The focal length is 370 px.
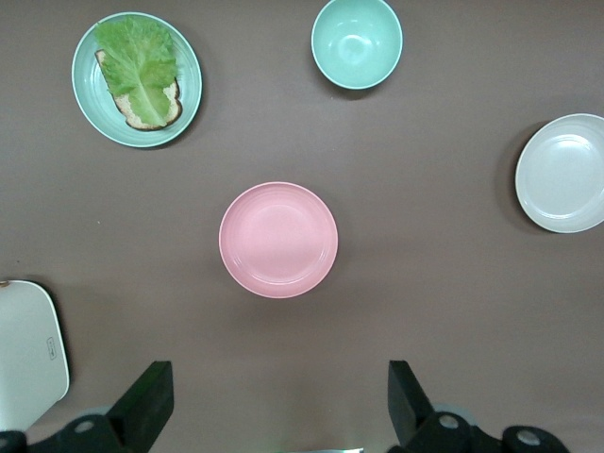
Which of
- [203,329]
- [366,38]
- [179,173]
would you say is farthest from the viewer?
[203,329]

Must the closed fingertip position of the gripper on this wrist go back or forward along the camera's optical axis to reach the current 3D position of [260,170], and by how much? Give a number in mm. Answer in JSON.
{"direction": "forward", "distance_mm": 451}

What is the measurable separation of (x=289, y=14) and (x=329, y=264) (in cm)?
40.8

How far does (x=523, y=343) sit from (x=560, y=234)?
0.21 m

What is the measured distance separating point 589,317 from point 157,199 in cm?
80.5

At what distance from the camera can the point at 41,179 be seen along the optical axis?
1.999 ft

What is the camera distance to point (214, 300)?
65.1 cm

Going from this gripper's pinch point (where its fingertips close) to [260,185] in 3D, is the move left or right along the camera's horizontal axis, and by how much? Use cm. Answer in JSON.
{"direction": "left", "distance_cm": 6.1}

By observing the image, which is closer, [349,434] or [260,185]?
[260,185]

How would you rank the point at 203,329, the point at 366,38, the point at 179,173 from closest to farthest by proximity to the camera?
1. the point at 366,38
2. the point at 179,173
3. the point at 203,329

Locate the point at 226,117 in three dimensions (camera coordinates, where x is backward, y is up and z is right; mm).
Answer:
(-599, 186, -128)

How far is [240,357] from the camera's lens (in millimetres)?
669

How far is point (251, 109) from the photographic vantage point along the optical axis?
598mm

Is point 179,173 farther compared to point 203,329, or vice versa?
point 203,329

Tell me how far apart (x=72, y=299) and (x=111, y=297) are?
71 millimetres

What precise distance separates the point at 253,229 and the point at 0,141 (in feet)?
1.44

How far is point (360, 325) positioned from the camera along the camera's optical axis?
2.173ft

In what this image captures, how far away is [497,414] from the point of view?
0.70 m

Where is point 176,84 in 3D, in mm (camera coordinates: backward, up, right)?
(-580, 233, -204)

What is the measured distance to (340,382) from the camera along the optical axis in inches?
26.78

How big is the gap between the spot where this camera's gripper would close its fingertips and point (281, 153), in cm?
48.7

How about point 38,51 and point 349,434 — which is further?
point 349,434

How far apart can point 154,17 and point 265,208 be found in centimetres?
33.4

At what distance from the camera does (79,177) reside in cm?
61.0

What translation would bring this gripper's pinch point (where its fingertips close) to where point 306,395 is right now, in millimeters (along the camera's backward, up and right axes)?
(-519, -248, 13)

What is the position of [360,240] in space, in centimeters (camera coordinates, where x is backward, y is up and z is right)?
(-63.7, -1.7, 9.7)

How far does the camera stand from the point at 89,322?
653mm
